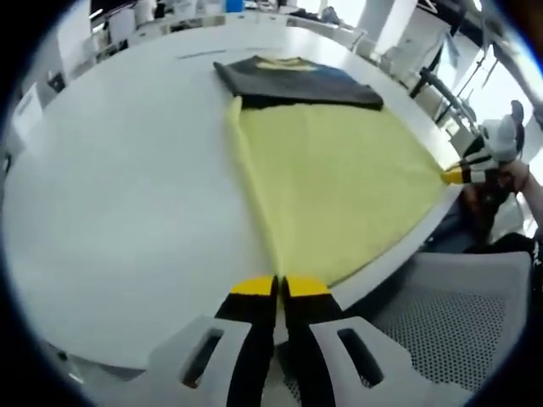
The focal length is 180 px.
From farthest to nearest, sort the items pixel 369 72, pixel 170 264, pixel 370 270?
pixel 369 72, pixel 370 270, pixel 170 264

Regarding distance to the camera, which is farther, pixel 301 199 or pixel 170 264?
pixel 301 199

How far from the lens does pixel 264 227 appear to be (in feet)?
0.492

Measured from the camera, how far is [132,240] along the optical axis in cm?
12.0

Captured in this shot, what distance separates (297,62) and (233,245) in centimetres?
41.3

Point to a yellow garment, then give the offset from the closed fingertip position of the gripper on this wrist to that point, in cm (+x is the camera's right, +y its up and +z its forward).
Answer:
(331, 178), offset (5.6, 7.2, 5.2)

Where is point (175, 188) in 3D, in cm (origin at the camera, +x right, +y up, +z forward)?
(-9.7, 1.0, 15.1)

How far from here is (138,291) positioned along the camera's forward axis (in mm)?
102

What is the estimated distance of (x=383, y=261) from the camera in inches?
6.07

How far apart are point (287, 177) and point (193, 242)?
0.334 feet

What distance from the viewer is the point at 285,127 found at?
0.210 metres

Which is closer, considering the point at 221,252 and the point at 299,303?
the point at 299,303

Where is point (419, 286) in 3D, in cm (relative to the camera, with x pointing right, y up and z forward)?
(16.4, -10.0, 14.2)

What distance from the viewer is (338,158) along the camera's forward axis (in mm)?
195

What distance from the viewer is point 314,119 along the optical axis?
22.8cm

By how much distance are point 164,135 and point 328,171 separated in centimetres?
19.7

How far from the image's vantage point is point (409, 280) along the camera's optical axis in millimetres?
149

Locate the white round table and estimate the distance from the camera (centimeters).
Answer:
(128, 195), 13.7 centimeters

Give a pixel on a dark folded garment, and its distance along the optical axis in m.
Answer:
(293, 80), 0.271 m

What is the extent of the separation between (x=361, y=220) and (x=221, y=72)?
1.022ft

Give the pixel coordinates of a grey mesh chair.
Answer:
[450,331]
